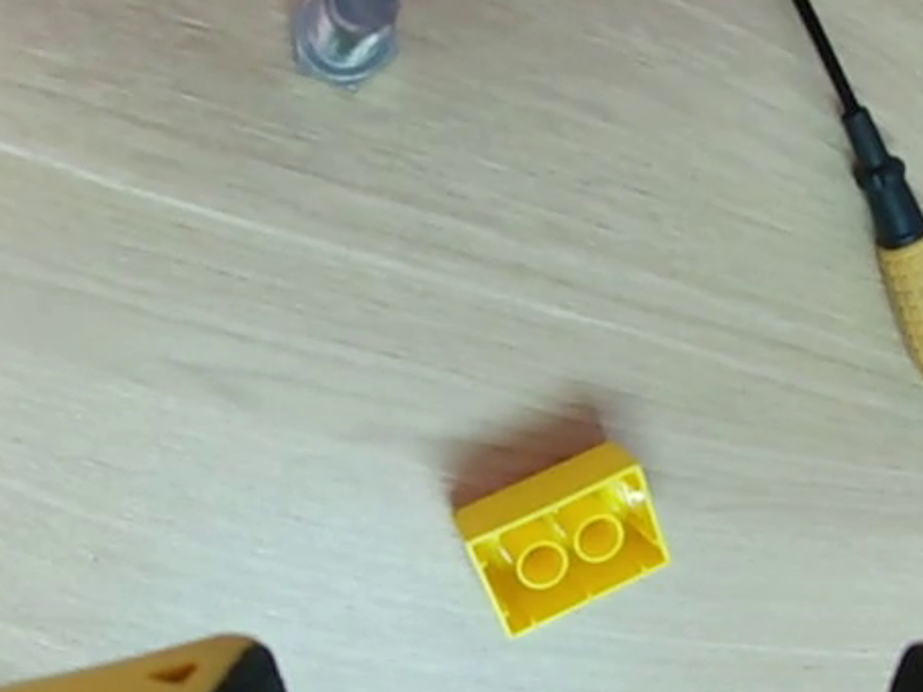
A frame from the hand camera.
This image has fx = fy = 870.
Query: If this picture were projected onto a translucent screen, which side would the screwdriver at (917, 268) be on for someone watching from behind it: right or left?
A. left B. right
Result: A.
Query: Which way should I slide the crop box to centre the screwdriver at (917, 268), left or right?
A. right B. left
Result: A.
